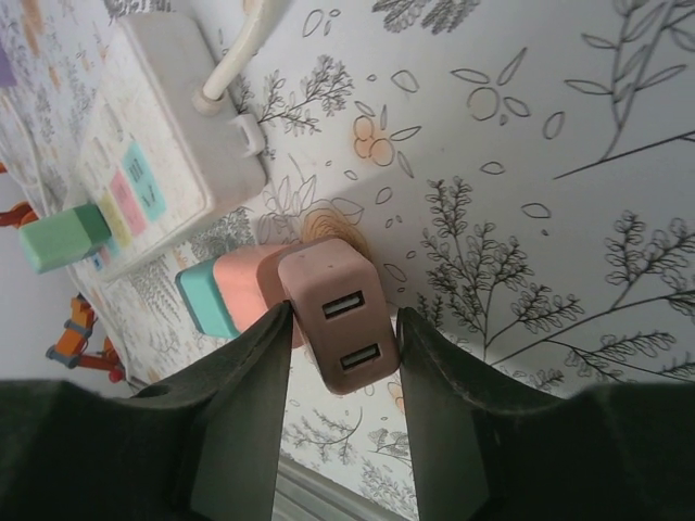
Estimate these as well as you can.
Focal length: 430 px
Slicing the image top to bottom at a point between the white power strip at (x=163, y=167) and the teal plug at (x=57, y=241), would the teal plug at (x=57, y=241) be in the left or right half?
Left

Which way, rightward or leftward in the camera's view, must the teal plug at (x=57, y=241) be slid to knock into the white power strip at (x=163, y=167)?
Rightward

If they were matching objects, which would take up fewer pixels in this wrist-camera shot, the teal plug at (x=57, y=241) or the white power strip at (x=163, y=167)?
The teal plug

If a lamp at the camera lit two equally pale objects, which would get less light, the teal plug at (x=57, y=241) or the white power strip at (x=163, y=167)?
The teal plug

